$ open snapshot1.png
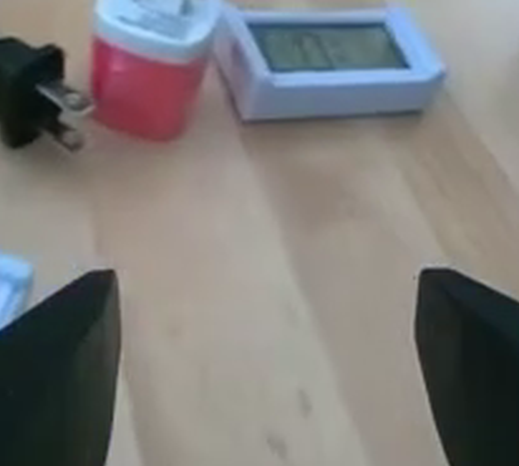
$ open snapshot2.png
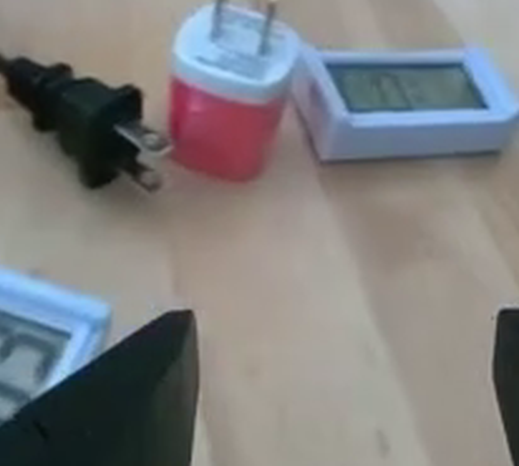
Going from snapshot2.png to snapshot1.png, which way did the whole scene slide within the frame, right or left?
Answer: left
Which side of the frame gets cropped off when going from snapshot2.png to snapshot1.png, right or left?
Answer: left
